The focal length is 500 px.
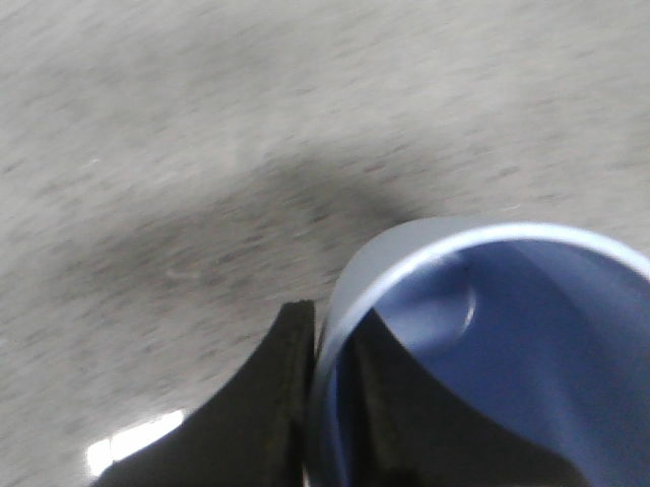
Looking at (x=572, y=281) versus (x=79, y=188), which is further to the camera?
(x=79, y=188)

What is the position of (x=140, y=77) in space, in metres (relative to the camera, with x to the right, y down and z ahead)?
(-0.074, -0.058, 0.201)

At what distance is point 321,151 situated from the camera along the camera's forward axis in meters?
0.213

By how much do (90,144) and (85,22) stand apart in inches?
1.93

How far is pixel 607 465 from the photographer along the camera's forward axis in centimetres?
12.3

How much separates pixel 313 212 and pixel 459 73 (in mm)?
93

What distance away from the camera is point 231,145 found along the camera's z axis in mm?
206

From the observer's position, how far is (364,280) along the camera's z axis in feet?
0.361

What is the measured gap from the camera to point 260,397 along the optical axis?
77 millimetres

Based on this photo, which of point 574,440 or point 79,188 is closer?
point 574,440

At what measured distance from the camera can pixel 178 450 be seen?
0.208ft

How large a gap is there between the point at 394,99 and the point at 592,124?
0.316 ft

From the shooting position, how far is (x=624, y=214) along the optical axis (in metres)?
0.233

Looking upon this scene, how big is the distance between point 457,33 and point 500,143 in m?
0.054

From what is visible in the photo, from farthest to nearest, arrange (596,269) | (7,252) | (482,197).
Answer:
1. (482,197)
2. (7,252)
3. (596,269)

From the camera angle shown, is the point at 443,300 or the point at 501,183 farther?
the point at 501,183

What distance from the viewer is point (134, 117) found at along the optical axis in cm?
20.0

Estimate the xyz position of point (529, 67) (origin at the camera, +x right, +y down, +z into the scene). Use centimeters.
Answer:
(9.4, -7.1, 23.3)

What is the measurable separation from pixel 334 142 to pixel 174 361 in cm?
11.0

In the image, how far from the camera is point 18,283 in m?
0.187

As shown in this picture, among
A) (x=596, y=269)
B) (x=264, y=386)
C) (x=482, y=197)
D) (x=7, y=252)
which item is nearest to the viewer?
(x=264, y=386)

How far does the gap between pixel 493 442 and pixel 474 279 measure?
5.01 inches

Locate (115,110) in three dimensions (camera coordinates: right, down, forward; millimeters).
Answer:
(-83, -44, 198)
